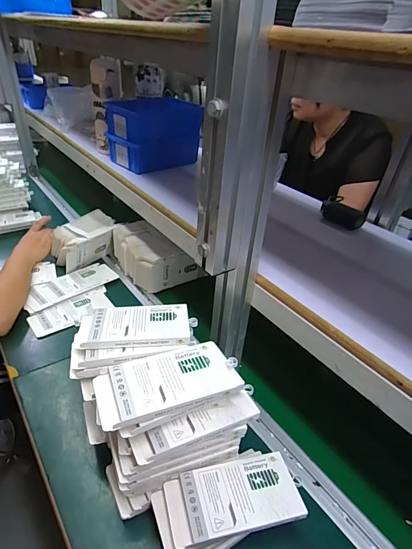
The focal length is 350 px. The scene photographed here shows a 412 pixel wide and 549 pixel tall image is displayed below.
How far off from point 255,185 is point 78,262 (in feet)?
1.87

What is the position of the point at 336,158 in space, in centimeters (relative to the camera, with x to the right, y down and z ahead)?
(39.4, -34.7, 114.0)

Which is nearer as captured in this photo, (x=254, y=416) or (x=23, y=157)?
(x=254, y=416)

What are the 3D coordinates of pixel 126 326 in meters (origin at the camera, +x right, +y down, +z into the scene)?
(-0.108, 0.071, 0.460)

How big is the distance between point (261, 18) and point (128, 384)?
36.5 cm

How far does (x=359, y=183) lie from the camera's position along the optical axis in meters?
1.07

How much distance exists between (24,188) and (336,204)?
2.851 ft

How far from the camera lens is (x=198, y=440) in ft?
1.24

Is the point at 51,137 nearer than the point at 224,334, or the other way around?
the point at 224,334

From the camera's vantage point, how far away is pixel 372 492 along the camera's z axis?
0.49m

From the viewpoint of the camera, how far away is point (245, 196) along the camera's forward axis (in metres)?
0.41

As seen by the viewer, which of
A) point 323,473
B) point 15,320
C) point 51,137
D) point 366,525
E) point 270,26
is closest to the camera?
point 270,26

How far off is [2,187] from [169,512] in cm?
97.6

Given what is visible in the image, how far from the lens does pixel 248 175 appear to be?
1.316ft

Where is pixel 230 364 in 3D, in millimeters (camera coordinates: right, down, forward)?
(29, 110, 414)

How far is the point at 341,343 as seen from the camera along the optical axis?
40.7cm

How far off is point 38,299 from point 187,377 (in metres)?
0.50

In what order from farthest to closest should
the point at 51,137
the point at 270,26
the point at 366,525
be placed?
the point at 51,137, the point at 366,525, the point at 270,26

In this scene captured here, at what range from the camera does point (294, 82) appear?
1.245 ft

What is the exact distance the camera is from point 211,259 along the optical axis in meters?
0.43

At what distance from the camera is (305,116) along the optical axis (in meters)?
1.11

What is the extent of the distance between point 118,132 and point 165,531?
737mm

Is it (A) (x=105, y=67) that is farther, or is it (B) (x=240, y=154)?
(A) (x=105, y=67)
